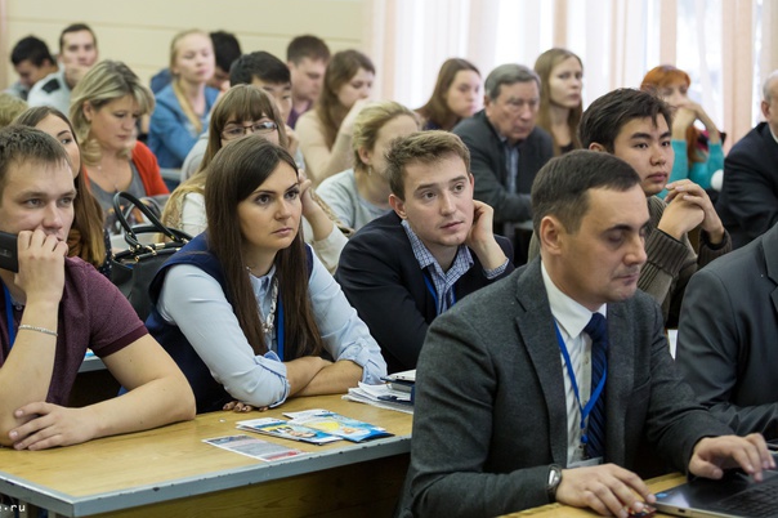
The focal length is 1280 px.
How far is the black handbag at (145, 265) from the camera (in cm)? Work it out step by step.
Edges: (186, 234), (139, 319)
True size ≈ 27.0 cm
Size in the image = √((186 - 139)² + (319 - 234)²) = 97 px
Depth = focal length × true size / size in the image = 1280 × 27.0 / 97 = 356.3 cm
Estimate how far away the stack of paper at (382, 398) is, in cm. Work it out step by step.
Edges: (344, 395), (413, 410)
True size ≈ 16.1 cm
Size in the image = √((413 - 344)² + (410 - 395)²) = 71 px
Depth = focal length × true size / size in the image = 1280 × 16.1 / 71 = 290.3 cm
